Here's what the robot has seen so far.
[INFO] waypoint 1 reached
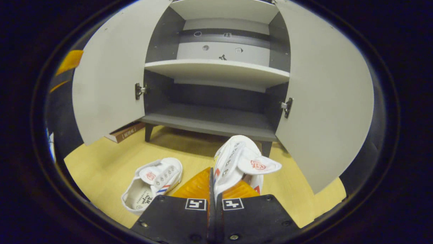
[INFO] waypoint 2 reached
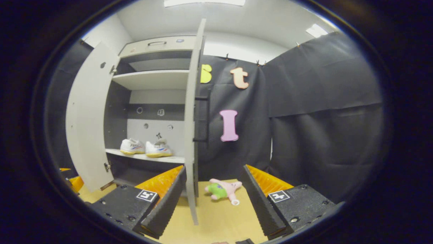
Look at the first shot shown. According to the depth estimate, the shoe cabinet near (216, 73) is 35.4 centimeters from the camera.
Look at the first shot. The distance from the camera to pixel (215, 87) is 52.5 centimeters.
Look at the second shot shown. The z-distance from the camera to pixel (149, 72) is 45.1 centimeters.
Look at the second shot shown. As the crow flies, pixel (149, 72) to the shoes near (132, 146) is 41.9 centimeters.
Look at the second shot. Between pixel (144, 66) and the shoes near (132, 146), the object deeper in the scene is pixel (144, 66).
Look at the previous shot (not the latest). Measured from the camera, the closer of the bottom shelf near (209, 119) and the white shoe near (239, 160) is the white shoe.
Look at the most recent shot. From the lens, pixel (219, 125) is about 99.4 centimeters away.
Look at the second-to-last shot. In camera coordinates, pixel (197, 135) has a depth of 48.0 centimeters.
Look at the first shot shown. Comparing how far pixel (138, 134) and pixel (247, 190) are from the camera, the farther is pixel (138, 134).
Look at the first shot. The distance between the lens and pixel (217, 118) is 38.3 centimeters.
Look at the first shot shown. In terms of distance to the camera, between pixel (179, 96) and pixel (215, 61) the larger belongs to pixel (179, 96).
